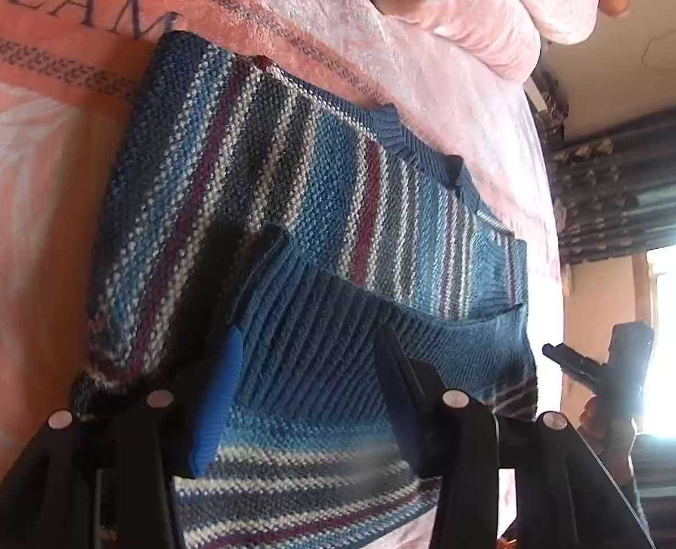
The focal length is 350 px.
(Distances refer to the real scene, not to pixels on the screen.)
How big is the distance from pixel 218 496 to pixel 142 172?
159 mm

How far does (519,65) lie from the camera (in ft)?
1.78

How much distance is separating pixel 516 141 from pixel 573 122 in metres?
2.18

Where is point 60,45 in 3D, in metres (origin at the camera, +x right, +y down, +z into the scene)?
(-0.141, -0.116, 0.105)

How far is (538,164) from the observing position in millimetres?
762

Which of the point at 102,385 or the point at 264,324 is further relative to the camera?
the point at 264,324

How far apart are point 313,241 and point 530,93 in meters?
1.74

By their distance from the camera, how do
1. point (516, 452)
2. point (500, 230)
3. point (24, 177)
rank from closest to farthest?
1. point (516, 452)
2. point (24, 177)
3. point (500, 230)

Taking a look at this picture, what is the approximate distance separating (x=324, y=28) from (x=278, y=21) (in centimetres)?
5.2

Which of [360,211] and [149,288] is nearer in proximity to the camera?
[149,288]

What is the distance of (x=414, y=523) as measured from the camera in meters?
0.26

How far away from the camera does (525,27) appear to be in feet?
1.40

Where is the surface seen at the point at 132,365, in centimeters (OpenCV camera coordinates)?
(-8.1, 3.8, 11.8)

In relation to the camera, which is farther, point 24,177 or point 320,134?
point 320,134

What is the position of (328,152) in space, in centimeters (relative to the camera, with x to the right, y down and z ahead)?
(-0.5, -7.3, 20.1)

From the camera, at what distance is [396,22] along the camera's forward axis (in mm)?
352

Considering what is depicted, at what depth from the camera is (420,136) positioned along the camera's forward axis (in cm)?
33.1

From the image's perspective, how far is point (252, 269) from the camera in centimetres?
15.9

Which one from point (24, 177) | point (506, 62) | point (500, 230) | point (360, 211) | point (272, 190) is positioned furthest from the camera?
point (506, 62)

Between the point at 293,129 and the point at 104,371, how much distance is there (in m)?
0.16

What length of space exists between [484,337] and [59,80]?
0.38m

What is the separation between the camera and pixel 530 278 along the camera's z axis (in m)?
0.55

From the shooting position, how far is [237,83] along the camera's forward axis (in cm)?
16.1
